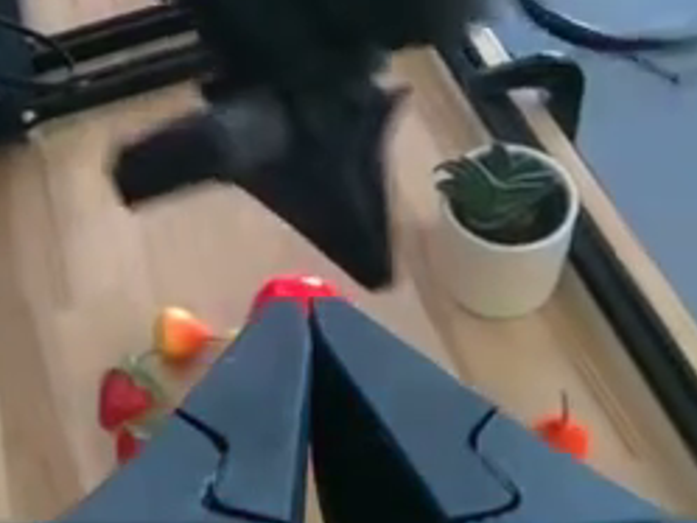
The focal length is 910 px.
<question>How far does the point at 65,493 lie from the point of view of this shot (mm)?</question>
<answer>508 mm</answer>
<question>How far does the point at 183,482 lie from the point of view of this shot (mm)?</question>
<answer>64 mm</answer>
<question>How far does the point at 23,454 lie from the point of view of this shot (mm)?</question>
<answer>521 mm</answer>
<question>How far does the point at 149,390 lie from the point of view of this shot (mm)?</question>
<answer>526 mm</answer>
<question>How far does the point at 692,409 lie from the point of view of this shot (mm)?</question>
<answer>519 mm</answer>
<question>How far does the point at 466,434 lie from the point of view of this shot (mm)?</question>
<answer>74 mm</answer>
